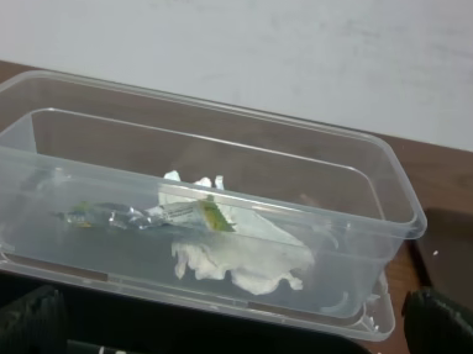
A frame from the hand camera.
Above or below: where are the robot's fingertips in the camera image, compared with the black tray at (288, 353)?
above

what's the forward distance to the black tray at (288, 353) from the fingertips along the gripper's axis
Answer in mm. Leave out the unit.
105

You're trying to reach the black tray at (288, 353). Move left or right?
right

